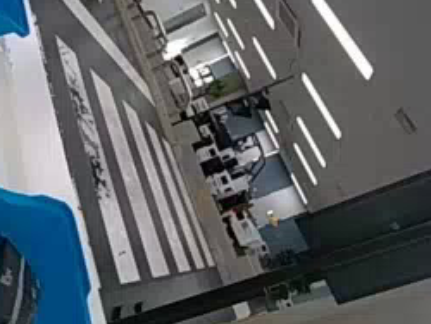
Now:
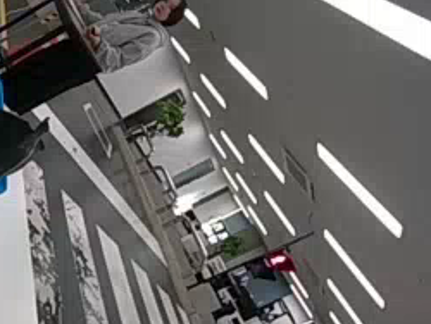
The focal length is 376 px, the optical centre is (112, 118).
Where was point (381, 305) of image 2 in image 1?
[338, 137]
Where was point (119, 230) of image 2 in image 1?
[111, 72]
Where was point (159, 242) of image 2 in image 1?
[148, 84]
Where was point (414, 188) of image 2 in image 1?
[394, 34]
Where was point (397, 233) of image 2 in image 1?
[367, 75]
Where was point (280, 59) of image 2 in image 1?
out of view
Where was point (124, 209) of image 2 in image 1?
[116, 54]
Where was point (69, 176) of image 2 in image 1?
[62, 22]
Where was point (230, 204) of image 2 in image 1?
[218, 49]
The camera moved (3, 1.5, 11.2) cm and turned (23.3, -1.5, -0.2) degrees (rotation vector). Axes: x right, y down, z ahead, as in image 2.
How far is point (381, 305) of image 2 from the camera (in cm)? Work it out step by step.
Same point in image 1: (338, 137)
Lens distortion: small
With the camera's turn undone = (338, 137) rotated by (-23.3, 1.5, 0.2) degrees = (378, 306)
Disparity in x = 378 - 381 = -3 px, too small to triangulate
Estimated depth ≈ 522.1 cm
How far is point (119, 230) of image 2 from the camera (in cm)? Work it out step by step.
Same point in image 1: (111, 72)
Lens distortion: small
With the camera's turn undone = (111, 72) rotated by (-23.3, 1.5, 0.2) degrees = (121, 228)
Disparity in x = 121 - 119 = 2 px, too small to triangulate
Estimated depth ≈ 479.1 cm
